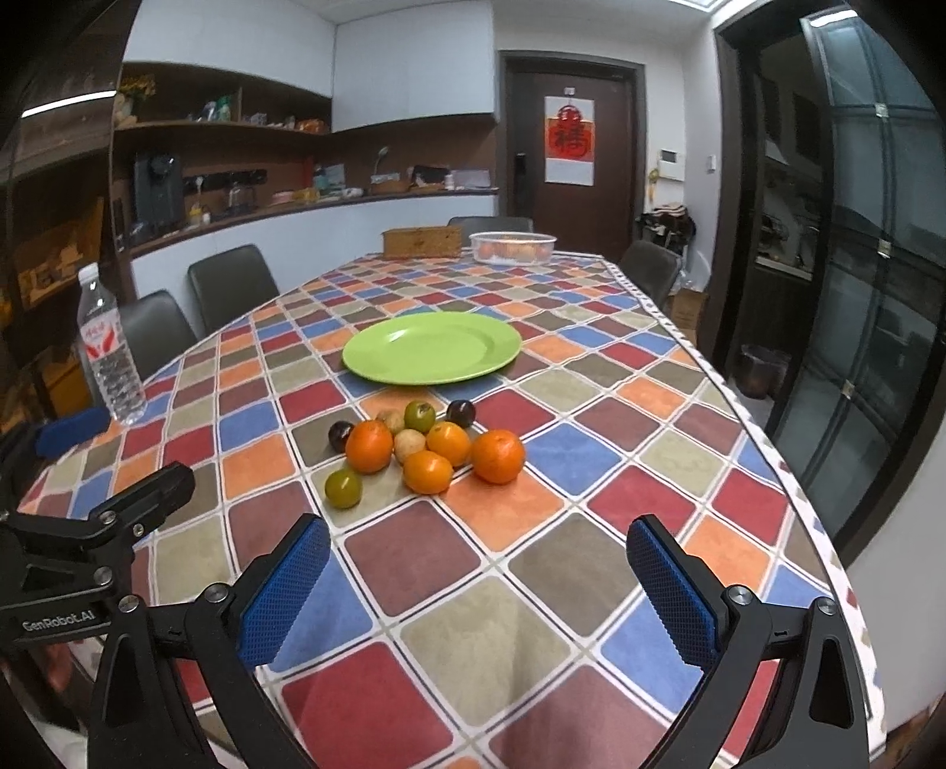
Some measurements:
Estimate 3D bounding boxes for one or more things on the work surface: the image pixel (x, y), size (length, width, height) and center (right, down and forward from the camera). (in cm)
green round fruit: [343, 488]; [2.4, 1.8, 2.3]; [-8.9, 7.5, 23.4] cm

